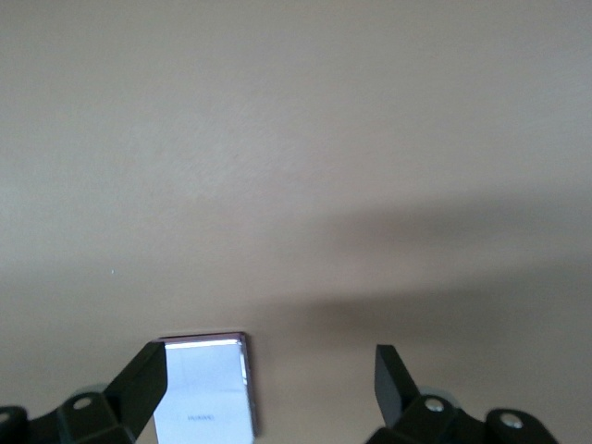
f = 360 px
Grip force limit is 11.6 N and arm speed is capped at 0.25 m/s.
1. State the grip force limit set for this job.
The grip force limit is 11.6 N.
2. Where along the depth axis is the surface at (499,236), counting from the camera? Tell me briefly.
Roughly 240 millimeters from the viewpoint.
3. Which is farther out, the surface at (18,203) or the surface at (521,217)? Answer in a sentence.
The surface at (18,203) sits farther back.
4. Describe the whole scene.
A plain grey-beige surface fills most of the view, with soft shadows on the right. Two black gripper fingers with visible screws reach in from the bottom corners. A glossy, pale blue phone lies partly in view at the bottom, partly hidden by the left finger.
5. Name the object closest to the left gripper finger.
A shiny, pale blue phone.
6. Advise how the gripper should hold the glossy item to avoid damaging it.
Gently, by its side edges.
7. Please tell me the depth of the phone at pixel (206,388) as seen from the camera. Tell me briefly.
Maybe 261 millimeters.
